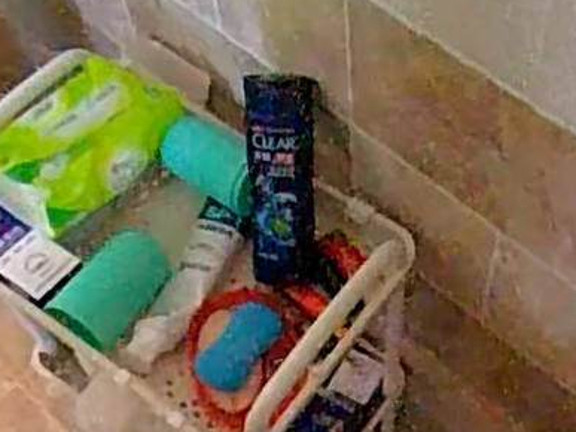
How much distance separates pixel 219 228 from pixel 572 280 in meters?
0.33

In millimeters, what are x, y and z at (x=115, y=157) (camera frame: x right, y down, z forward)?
(-146, -50, 793)

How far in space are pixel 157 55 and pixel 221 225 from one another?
239mm

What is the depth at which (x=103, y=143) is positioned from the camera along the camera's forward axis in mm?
789

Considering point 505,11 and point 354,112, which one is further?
point 354,112

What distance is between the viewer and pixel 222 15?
80.5 cm

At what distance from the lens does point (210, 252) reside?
811 mm

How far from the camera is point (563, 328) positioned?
2.235 ft

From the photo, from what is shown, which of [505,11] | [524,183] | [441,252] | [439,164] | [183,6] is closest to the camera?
[505,11]

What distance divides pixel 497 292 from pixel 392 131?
16.0cm

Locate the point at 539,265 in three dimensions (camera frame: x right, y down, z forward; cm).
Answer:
(18.9, 3.8, 66.0)

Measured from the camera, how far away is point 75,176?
0.78 meters

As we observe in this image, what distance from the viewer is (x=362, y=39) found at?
0.65 m

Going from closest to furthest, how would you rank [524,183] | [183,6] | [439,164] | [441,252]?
[524,183] < [439,164] < [441,252] < [183,6]

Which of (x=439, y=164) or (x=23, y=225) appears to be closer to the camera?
(x=439, y=164)

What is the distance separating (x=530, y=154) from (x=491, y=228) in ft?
0.36

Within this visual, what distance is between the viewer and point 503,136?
0.60 m

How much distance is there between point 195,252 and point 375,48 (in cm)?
27.3

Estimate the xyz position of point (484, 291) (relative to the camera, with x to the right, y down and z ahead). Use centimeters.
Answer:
(16.4, 6.3, 73.6)

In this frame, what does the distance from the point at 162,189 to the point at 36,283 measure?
15.8 centimetres

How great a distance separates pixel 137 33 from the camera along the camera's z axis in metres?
0.96

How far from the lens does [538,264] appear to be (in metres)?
0.66

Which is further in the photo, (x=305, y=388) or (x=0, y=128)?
(x=0, y=128)
